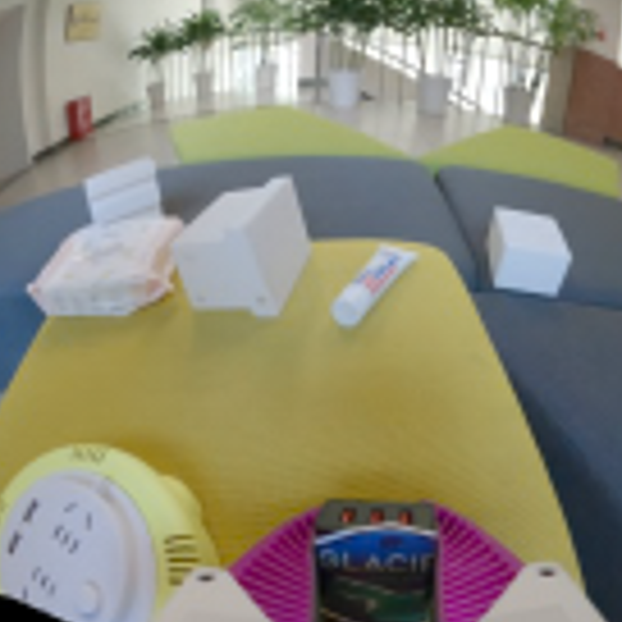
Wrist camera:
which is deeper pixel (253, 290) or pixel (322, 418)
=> Pixel (253, 290)
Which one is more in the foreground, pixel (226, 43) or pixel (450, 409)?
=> Pixel (450, 409)
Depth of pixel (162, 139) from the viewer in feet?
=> 11.3 ft
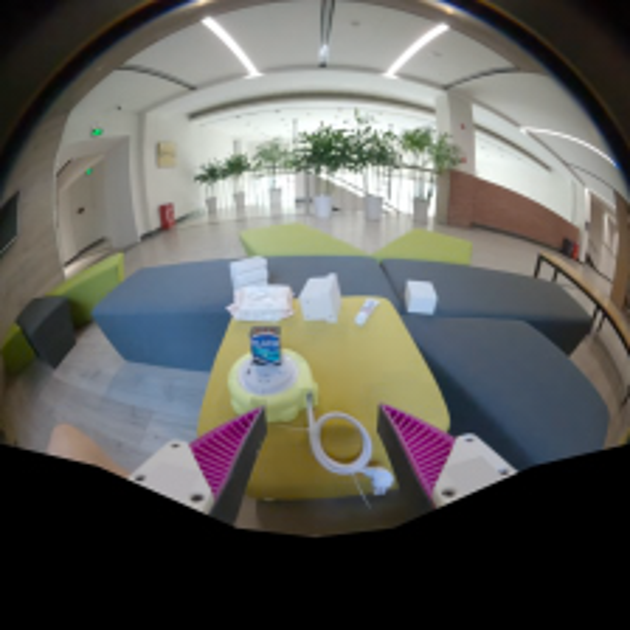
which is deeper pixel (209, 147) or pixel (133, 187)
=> Pixel (209, 147)
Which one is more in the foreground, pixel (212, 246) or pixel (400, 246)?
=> Pixel (400, 246)
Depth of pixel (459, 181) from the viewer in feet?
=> 14.0 ft
